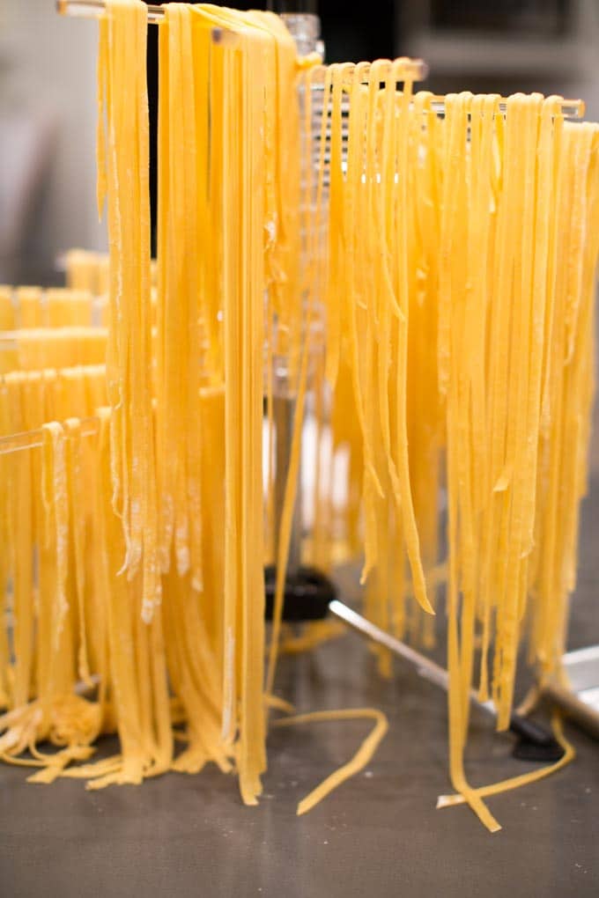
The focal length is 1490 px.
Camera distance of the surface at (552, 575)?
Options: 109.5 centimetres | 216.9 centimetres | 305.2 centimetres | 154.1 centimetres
109.5 centimetres
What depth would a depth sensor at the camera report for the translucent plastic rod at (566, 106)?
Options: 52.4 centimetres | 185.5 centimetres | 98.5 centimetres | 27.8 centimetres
98.5 centimetres
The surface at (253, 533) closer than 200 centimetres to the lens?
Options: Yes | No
Yes
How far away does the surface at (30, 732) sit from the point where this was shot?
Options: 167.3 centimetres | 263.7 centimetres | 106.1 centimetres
106.1 centimetres
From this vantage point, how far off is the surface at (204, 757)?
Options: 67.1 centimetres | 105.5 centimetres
105.5 centimetres
